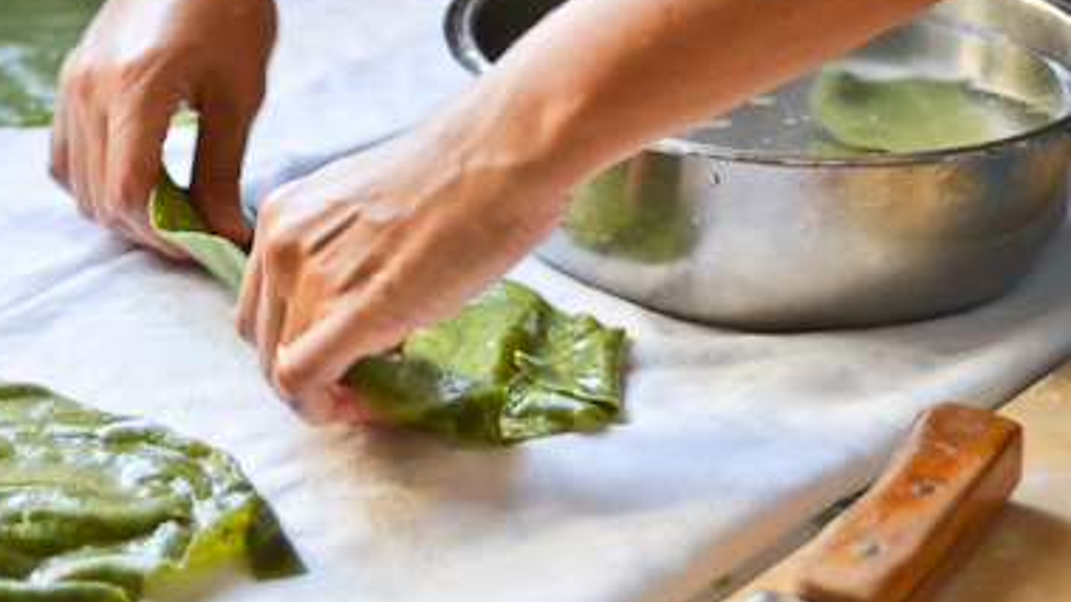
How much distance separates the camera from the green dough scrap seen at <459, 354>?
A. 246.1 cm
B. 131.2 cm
B.

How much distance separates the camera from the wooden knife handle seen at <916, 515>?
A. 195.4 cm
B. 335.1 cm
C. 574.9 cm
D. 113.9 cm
D.

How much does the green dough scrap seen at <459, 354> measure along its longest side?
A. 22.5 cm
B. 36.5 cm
A.

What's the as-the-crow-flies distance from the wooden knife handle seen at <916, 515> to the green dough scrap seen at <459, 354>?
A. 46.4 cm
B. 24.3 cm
B.

